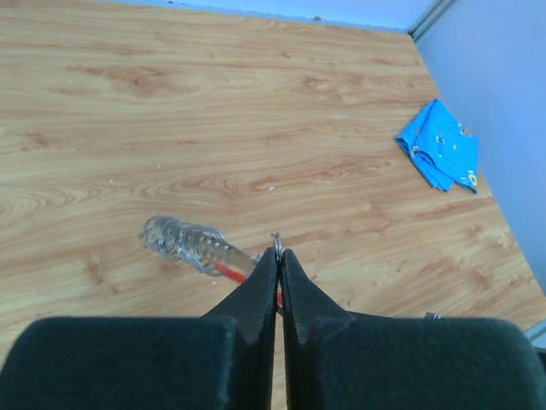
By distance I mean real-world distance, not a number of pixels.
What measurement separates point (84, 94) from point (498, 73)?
2.657 feet

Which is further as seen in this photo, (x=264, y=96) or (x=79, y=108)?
(x=264, y=96)

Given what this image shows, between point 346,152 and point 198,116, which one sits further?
point 346,152

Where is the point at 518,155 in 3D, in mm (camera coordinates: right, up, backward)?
(526, 107, -772)

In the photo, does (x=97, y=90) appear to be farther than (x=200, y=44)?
No

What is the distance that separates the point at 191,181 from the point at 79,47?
25.3cm

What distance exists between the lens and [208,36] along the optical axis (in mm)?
639

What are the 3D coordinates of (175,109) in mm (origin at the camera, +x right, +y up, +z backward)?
(-145, 142, -552)

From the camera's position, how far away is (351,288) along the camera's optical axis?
0.550 m

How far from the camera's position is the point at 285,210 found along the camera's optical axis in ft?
1.832

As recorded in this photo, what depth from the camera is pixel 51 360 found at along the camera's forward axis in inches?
1.25

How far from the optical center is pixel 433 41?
90.9 cm

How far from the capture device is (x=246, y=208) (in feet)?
1.749

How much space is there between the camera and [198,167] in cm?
52.8

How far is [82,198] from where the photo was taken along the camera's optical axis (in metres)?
0.450

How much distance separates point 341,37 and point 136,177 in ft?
1.811

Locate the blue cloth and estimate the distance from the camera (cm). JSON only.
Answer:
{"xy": [440, 146], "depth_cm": 74.4}

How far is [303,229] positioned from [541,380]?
52.8 centimetres
